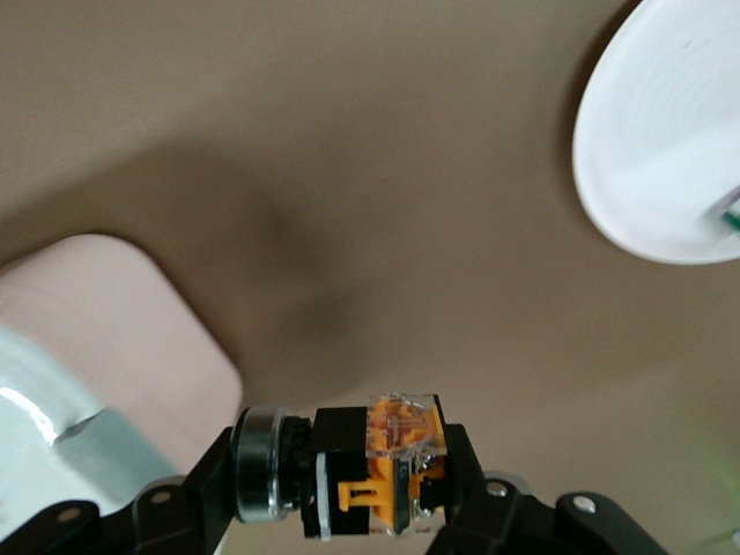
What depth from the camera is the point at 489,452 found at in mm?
427

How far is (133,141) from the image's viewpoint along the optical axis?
0.954 feet

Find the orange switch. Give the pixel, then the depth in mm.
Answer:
(372, 465), 129 mm

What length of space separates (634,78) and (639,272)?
0.136m

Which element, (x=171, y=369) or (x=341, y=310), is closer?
(x=171, y=369)

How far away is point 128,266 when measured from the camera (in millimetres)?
309

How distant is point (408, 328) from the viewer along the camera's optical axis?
35.7 cm

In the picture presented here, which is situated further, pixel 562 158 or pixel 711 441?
pixel 711 441

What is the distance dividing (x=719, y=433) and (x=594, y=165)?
0.300 metres

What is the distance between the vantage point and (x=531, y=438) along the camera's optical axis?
0.415m

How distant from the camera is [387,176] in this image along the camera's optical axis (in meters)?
0.295

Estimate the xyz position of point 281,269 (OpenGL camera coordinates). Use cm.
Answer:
(-6.8, 0.7, -33.5)

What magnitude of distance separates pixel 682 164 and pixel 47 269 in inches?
15.42

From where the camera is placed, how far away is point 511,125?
0.897 ft

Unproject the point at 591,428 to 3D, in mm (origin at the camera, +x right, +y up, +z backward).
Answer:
(199, -135, -403)

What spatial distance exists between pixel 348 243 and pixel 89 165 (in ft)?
0.601

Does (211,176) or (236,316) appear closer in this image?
(211,176)

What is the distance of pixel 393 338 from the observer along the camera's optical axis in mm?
363
